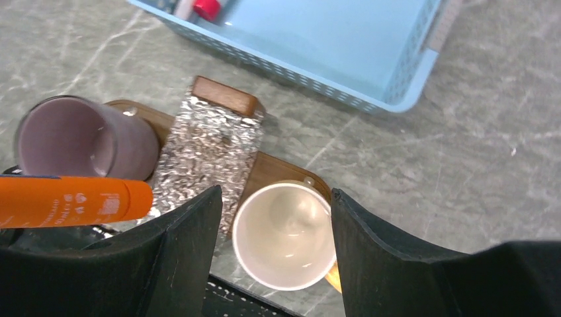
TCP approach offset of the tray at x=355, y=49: 23.3 centimetres
